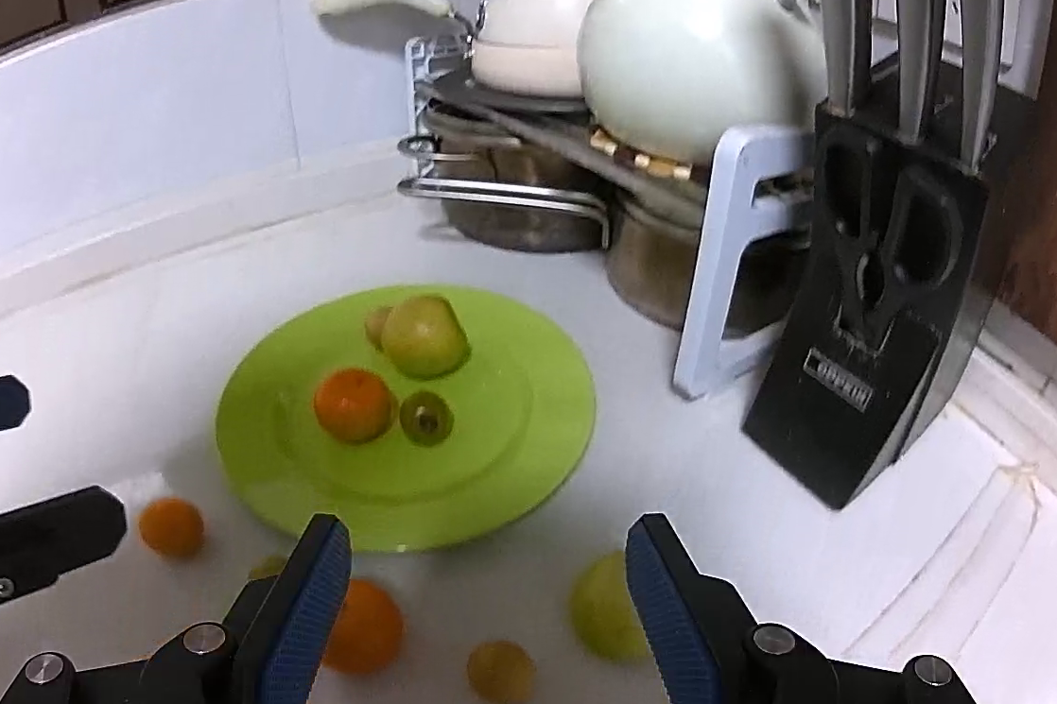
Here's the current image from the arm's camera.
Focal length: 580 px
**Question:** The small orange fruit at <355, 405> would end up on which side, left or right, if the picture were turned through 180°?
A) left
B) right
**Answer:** B

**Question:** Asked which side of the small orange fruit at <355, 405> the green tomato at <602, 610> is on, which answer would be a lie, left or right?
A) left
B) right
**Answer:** A

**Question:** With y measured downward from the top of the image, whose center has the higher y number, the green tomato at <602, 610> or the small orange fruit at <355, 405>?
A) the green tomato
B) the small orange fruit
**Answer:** A

